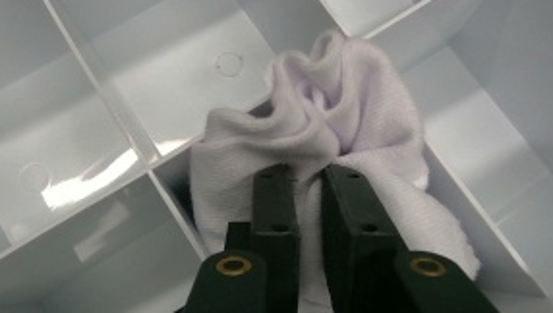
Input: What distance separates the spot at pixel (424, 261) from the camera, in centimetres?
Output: 7.5 centimetres
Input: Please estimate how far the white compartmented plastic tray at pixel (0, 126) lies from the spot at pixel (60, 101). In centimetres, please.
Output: 3.9 centimetres
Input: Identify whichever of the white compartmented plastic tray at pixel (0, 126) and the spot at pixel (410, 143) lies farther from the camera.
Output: the white compartmented plastic tray at pixel (0, 126)
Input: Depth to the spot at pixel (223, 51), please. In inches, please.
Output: 10.8 inches
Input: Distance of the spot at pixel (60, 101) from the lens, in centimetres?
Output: 26.1 centimetres
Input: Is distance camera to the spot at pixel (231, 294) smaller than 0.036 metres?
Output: nope
